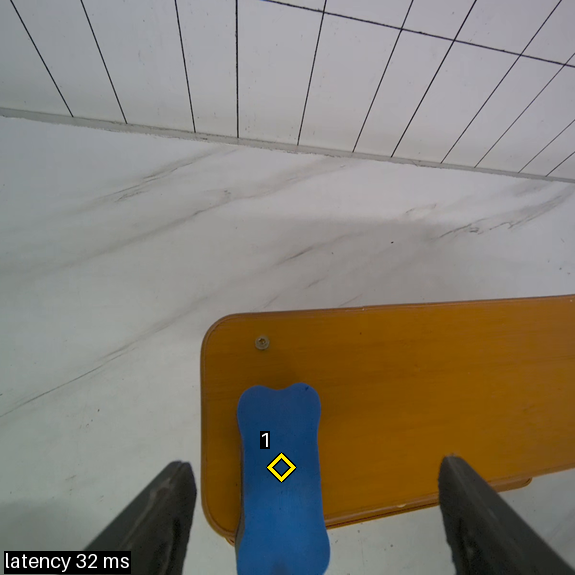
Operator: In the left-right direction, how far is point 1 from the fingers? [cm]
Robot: It comes to 1.1 centimetres left.
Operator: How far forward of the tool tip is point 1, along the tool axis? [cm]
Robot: Roughly 2.5 centimetres ahead of the tips.
